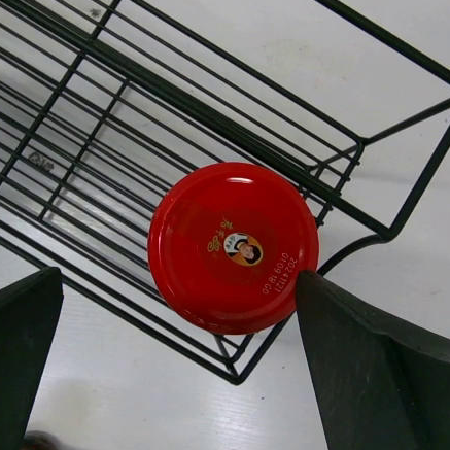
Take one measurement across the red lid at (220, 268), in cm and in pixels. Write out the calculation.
Real span ≈ 6.5 cm
Edge pixels: (192, 323), (271, 171)
Span in pixels = sqrt((271 - 192)^2 + (323 - 171)^2) = 171 px
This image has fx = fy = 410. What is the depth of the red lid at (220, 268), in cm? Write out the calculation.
Depth = focal length * real span / span in pixels = 410 * 6.5 / 171 = 15.6 cm
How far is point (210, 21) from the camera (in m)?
0.432
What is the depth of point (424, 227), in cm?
43.8
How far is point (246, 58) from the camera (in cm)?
43.3
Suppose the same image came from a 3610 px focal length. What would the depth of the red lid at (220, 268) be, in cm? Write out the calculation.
Depth = focal length * real span / span in pixels = 3610 * 6.5 / 171 = 137.2 cm
